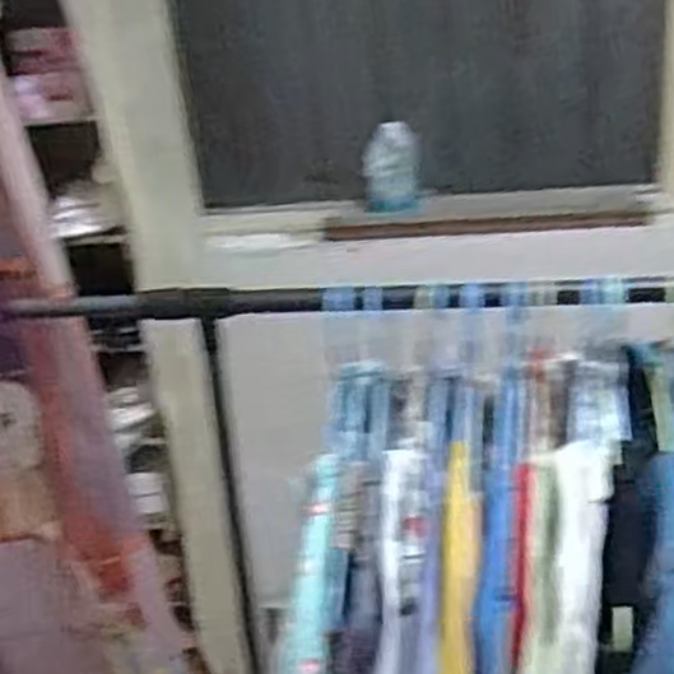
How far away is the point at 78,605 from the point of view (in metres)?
1.637

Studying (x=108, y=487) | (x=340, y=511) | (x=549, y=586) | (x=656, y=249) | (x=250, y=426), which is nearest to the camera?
(x=549, y=586)

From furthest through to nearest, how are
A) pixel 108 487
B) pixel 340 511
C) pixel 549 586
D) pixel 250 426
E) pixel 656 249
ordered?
1. pixel 656 249
2. pixel 108 487
3. pixel 250 426
4. pixel 340 511
5. pixel 549 586

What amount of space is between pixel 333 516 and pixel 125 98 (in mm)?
827

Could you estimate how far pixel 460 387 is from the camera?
34.19 inches

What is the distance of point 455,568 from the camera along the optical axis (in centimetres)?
76.9

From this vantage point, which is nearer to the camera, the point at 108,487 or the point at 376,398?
the point at 376,398

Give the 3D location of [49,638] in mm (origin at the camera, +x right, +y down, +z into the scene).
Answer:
(-515, 539, 1683)

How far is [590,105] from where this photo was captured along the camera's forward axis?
66.85 inches

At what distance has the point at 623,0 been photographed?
161.5 centimetres

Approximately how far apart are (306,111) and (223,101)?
0.162m

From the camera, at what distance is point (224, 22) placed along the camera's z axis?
1820 mm

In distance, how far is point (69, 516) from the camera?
1.585m

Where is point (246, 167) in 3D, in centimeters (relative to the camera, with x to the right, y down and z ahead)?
(-17.4, -32.0, 189.7)

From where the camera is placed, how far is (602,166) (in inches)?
67.33

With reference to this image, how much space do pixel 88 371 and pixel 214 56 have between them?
72.9cm

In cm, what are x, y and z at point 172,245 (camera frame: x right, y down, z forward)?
(-25.1, -13.7, 149.4)

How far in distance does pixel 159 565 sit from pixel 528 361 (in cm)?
95.9

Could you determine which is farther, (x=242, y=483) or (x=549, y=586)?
(x=242, y=483)

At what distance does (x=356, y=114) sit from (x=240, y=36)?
25.3cm

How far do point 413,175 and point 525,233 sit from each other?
0.741ft

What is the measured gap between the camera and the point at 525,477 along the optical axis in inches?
31.37

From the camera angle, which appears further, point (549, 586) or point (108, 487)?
point (108, 487)
